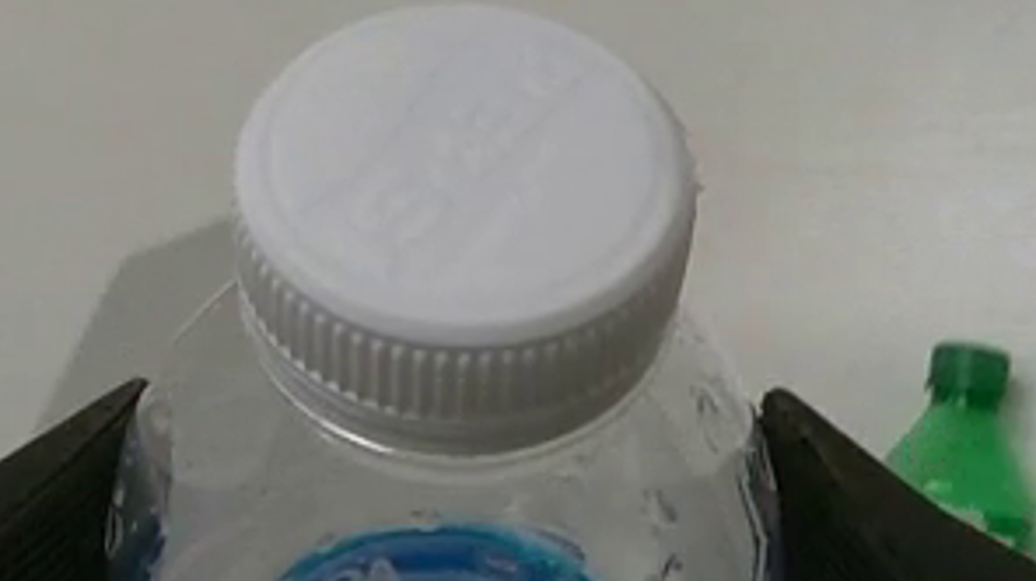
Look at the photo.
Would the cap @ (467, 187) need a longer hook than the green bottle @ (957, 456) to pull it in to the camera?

no

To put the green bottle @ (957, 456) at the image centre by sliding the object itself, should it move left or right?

left

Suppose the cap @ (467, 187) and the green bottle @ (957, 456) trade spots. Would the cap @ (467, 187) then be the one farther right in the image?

yes

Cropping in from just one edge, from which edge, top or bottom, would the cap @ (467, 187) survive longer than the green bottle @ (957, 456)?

bottom

